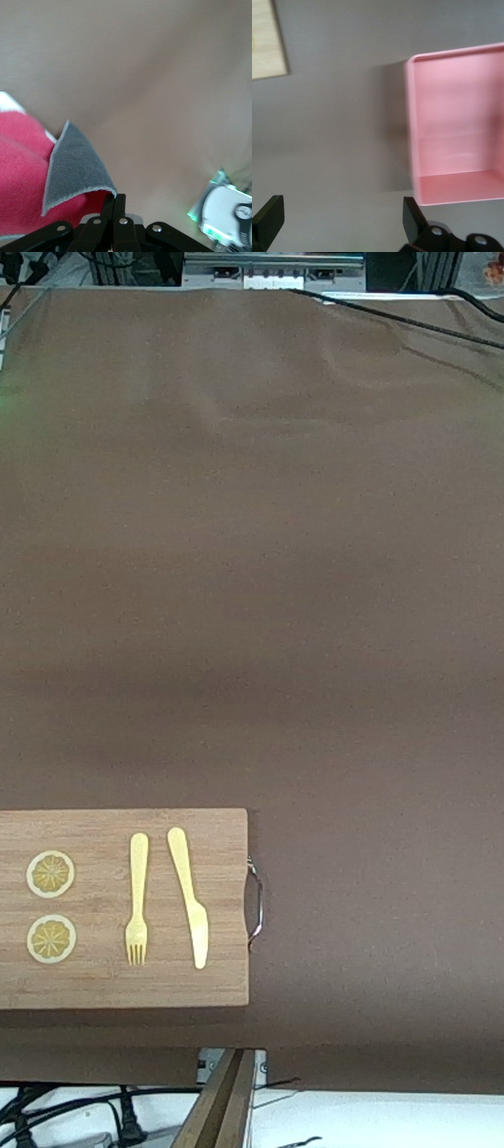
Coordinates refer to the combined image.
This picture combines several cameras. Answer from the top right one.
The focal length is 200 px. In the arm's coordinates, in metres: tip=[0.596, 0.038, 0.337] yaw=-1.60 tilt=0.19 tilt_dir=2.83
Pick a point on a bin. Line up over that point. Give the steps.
Bin: pixel (462, 121)
Going straight down, the gripper lands at: (360, 109)
Offset right in the picture ~ 0.247 m
Offset up in the picture ~ -0.027 m
Picture right, in the arm's axes = (cos(yaw), sin(yaw)) = (cos(-1.60), sin(-1.60)) = (-0.029, -1.000)
Picture up, in the arm's axes = (-sin(yaw), cos(yaw)) = (1.000, -0.029)
Move = offset right * picture right + offset up * picture up = 0.247 * (-0.029, -1.000) + (-0.027) * (1.000, -0.029) = (-0.034, -0.246) m
Target = tip + move = (0.596, 0.038) + (-0.034, -0.246) = (0.562, -0.208) m
Length of the move = sqrt((-0.034)**2 + (-0.246)**2) = 0.248 m
Lined up already (within 0.02 m)? 0.248 >= 0.02, so no
